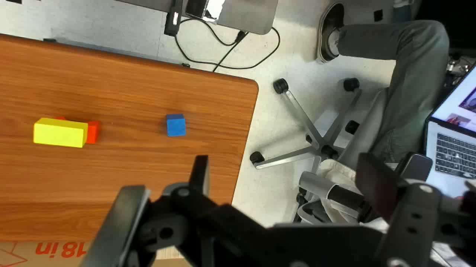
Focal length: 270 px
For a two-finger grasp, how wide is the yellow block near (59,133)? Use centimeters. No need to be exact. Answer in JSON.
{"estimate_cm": 4}

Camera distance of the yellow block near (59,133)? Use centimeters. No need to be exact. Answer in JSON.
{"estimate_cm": 37}

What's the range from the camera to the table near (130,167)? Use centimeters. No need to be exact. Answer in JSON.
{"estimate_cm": 48}

